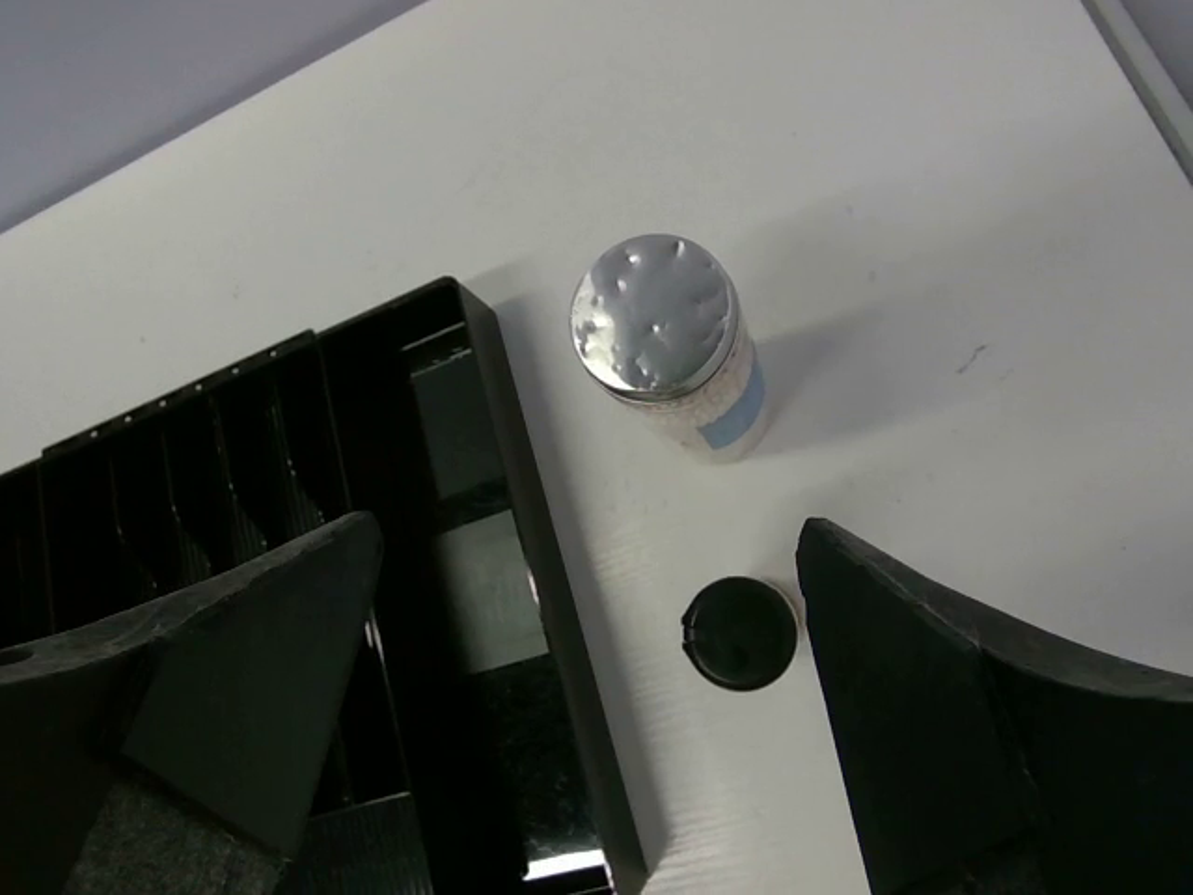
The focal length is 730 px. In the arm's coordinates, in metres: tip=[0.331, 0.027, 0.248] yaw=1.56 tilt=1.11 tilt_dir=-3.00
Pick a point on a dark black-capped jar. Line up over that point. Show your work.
Dark black-capped jar: at (739, 633)
Where the gripper would land: (749, 575)
Offset right in the image ≈ 0.009 m
Offset up in the image ≈ -0.024 m
Image right, in the arm's axes = (cos(yaw), sin(yaw)) = (cos(1.56), sin(1.56)) = (0.011, 1.000)
Image up, in the arm's axes = (-sin(yaw), cos(yaw)) = (-1.000, 0.011)
Move = offset right · image right + offset up · image up = 0.009 · (0.011, 1.000) + (-0.024) · (-1.000, 0.011) = (0.024, 0.009) m
New position = tip + move = (0.331, 0.027) + (0.024, 0.009) = (0.355, 0.036) m
Length of the move = √(0.024² + 0.009²) = 0.026 m
Lined up before moving (within 0.02 m)? 0.026 ≥ 0.02, so no
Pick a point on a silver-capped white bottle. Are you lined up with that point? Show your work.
Silver-capped white bottle: at (657, 327)
Where the gripper would land: (749, 575)
Offset right in the image ≈ -0.007 m
Offset up in the image ≈ 0.078 m
Image right, in the arm's axes = (cos(yaw), sin(yaw)) = (cos(1.56), sin(1.56)) = (0.011, 1.000)
Image up, in the arm's axes = (-sin(yaw), cos(yaw)) = (-1.000, 0.011)
Move = offset right · image right + offset up · image up = -0.007 · (0.011, 1.000) + 0.078 · (-1.000, 0.011) = (-0.078, -0.006) m
New position = tip + move = (0.331, 0.027) + (-0.078, -0.006) = (0.253, 0.021) m
Length of the move = √((-0.078)² + (-0.006)²) = 0.078 m
Lined up (within 0.02 m)? 0.078 ≥ 0.02, so no
